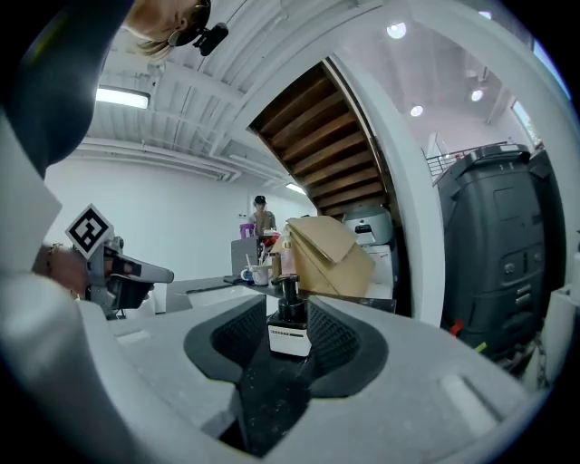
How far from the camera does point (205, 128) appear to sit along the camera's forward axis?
1490 millimetres

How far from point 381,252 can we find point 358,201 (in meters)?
1.573

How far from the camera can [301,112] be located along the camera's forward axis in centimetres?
141.3

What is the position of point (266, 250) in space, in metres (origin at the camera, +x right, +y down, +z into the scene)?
(-0.165, 0.153, 1.032)

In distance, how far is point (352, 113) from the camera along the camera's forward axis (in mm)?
1180

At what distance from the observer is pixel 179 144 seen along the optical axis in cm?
176.3

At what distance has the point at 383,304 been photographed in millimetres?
314

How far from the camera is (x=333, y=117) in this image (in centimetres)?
133.9

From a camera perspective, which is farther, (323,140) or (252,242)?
(323,140)

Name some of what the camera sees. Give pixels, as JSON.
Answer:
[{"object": "white label", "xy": [288, 333]}]

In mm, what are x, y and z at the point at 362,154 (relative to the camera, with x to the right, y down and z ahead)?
(975, -1011, 1560)

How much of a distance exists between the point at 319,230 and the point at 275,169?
240.2 cm

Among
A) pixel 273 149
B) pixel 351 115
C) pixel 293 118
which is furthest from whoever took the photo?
pixel 273 149

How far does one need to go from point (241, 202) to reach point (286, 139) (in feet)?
5.405

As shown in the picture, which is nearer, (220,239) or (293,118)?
(293,118)

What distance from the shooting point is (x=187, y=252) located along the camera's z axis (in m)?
1.975

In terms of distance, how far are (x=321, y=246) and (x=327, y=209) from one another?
2229 mm

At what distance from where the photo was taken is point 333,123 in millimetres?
1375
